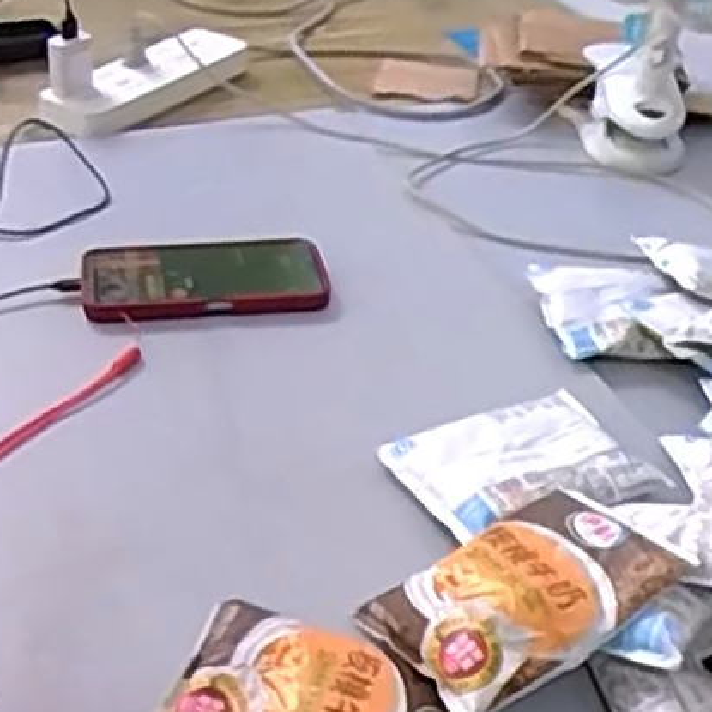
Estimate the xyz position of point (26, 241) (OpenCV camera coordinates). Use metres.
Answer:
(-0.246, -0.086, 0.837)

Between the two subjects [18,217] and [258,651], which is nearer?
[258,651]

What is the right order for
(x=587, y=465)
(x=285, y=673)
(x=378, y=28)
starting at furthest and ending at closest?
(x=378, y=28), (x=587, y=465), (x=285, y=673)

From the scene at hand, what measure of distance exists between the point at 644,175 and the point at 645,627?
1.956 ft

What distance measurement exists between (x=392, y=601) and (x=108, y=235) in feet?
1.338

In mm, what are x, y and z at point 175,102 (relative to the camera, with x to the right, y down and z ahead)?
(-171, -240, 1073)

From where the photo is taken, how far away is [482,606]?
513 mm

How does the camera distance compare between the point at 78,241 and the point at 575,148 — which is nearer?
the point at 78,241

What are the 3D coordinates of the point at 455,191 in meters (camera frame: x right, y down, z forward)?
(0.081, -0.136, 0.954)

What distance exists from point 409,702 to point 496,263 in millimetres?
433

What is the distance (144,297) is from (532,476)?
0.301 meters

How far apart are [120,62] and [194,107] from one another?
84 millimetres

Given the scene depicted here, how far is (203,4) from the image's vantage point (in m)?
1.406

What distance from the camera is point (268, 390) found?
703 millimetres

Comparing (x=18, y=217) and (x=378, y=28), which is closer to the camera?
(x=18, y=217)

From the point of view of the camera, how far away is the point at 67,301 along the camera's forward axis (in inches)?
30.34

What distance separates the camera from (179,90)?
1.071 meters

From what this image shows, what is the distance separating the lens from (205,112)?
3.560ft

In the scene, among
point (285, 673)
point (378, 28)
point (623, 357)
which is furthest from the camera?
point (378, 28)

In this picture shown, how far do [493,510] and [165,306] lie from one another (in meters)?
0.286

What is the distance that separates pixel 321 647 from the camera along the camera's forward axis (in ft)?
1.655

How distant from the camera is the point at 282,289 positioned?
78.3cm

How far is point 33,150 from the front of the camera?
38.10 inches
